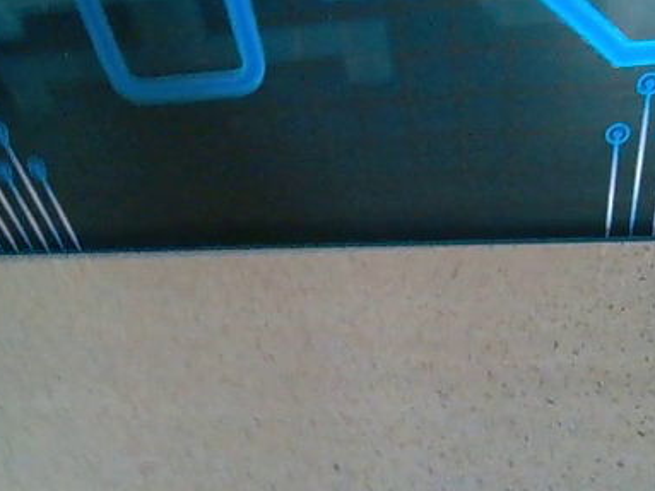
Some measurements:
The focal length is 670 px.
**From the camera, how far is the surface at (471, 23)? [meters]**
0.466 m

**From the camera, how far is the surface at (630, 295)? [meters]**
0.481 m

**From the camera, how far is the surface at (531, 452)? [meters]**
0.399 m

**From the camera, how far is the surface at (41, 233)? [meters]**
0.685 m

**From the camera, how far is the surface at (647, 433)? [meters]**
0.392 m

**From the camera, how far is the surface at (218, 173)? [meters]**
0.594 m

